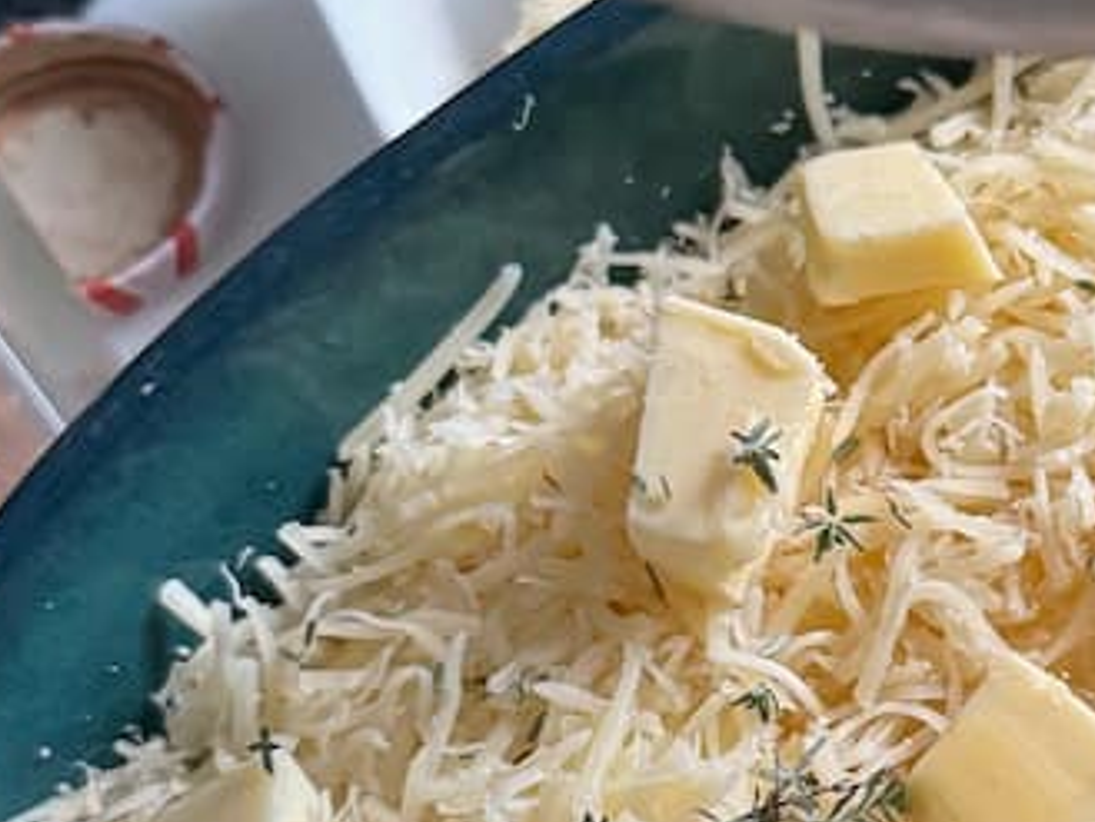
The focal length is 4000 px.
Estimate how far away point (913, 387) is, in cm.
47.6
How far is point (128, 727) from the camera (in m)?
0.482
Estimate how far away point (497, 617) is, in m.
0.471
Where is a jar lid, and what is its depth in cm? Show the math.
Pixel: (101, 148)
Endpoints: (14, 24), (188, 274)
Apparent span = sqrt((188 - 14)^2 + (274 - 24)^2) = 305 px
Physical span: about 4.4 cm
Distance from the camera = focal length * physical span / apparent span = 4000 * 4.4 / 305 = 57.7 cm
